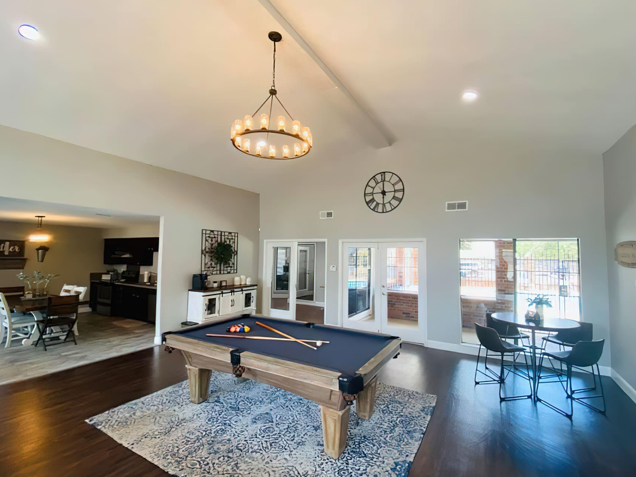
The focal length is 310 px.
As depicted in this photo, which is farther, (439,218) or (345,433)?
(439,218)

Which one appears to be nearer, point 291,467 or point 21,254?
point 291,467

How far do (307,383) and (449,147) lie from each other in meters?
4.65

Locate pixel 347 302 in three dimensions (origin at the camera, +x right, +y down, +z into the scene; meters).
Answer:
(0.65, 1.37, 6.48)

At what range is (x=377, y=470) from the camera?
95.6 inches

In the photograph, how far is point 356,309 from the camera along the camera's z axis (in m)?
6.44

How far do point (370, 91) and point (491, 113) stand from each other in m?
1.60

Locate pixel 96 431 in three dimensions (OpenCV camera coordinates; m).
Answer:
(-2.09, 1.83, 3.00)

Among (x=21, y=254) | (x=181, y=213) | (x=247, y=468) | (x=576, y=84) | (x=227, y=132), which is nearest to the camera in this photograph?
(x=247, y=468)

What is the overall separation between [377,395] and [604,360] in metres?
3.45

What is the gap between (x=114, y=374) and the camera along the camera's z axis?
4.34 m

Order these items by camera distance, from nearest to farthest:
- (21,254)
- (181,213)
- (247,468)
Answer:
(247,468) → (181,213) → (21,254)

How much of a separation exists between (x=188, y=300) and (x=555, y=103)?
21.5 ft

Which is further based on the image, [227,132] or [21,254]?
[21,254]

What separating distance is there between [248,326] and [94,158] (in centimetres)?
356

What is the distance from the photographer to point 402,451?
2.65 m

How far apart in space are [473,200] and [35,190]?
258 inches

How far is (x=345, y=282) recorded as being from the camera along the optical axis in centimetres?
651

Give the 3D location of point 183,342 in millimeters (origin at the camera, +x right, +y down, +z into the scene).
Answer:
(-1385, 1074, 3233)

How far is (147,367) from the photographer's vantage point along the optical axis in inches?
182

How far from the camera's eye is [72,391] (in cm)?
385

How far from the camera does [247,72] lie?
12.5ft

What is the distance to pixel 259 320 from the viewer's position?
167 inches
